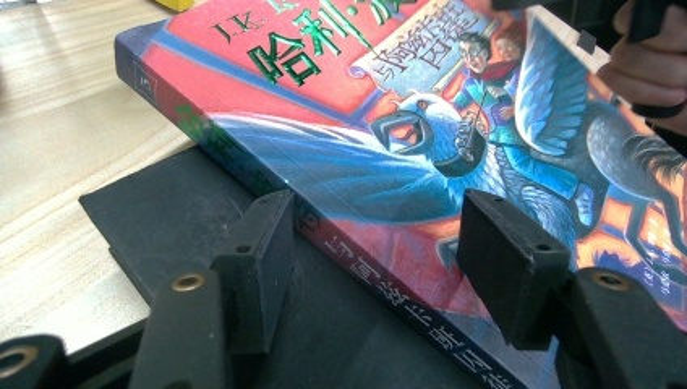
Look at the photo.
(1) How far is the spot at (x=548, y=99) from where the picture was taken?
Solution: 0.174 m
(2) how far away is the spot at (x=605, y=256) from the camera in this shot
Solution: 0.127 m
(3) Find the distance between the spot at (x=115, y=94) and the camera.
Solution: 0.163 m
(4) Give me the range from the camera to the spot at (x=298, y=72).
Solution: 0.117 m
(5) Tell me the distance between the camera and the spot at (x=76, y=156).
Solution: 0.143 m
(6) So how far is the spot at (x=488, y=122) from the spot at (x=76, y=156)?
Solution: 0.171 m
